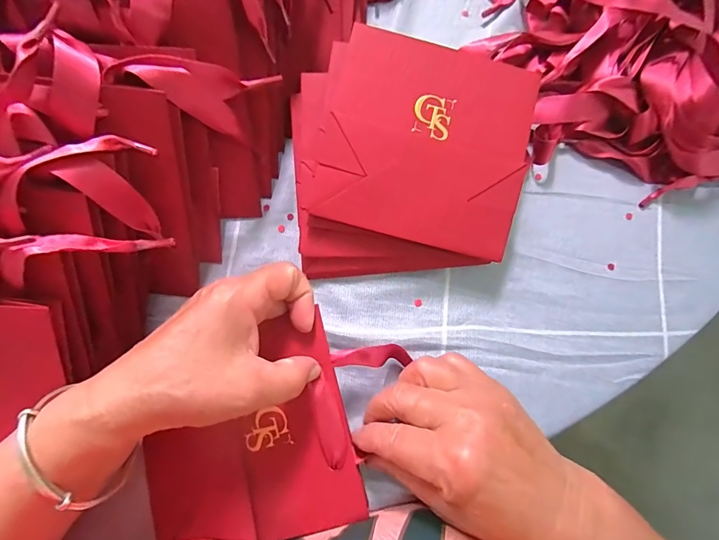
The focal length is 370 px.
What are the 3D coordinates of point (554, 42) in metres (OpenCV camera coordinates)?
(0.162, -0.189, 0.311)

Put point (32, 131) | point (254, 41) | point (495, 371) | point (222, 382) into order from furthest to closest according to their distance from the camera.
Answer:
point (495, 371), point (254, 41), point (32, 131), point (222, 382)

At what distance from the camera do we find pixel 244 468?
23.6 cm

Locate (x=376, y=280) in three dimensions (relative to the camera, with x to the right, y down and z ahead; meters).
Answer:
(0.013, 0.008, 0.280)

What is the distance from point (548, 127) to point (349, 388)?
261mm

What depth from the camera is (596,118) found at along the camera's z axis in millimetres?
298

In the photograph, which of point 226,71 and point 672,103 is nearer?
point 226,71

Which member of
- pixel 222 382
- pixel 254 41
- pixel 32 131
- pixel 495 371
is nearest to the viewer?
pixel 222 382

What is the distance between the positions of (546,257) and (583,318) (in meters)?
0.05

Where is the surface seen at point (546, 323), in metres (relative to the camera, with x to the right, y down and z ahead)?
(0.141, 0.040, 0.281)

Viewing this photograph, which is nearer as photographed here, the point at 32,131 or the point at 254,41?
the point at 32,131

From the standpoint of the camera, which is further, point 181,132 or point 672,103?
point 672,103

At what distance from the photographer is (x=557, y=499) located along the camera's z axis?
192mm

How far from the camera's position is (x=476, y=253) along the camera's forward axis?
0.26 m

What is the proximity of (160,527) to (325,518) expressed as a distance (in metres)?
0.10

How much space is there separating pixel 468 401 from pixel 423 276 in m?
0.10

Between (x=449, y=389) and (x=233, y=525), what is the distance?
0.518 ft

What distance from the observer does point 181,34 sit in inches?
8.88

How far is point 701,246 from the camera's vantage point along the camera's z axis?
297mm

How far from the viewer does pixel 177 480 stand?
0.24 m

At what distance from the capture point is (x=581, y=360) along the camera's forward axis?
0.907 feet

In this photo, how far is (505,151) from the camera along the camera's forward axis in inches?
10.14

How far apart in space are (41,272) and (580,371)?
346 mm
